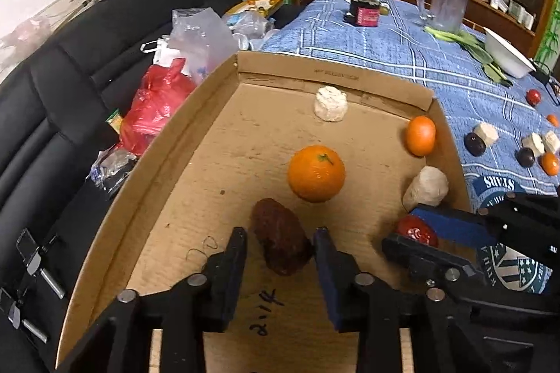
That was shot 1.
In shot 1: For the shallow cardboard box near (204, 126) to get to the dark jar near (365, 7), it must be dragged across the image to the right.
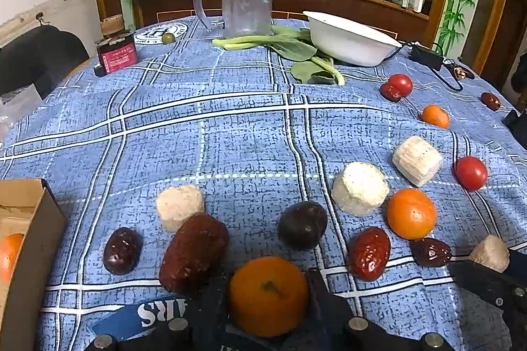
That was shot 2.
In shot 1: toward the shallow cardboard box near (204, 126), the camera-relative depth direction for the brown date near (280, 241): farther
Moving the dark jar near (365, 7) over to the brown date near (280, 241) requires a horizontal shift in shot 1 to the left.
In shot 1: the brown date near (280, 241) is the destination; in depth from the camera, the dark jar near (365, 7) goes closer
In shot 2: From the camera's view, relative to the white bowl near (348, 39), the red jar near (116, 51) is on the left.
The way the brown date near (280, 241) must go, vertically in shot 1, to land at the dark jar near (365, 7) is up.
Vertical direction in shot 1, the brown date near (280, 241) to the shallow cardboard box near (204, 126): up.
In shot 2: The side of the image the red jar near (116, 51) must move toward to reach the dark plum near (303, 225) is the right.
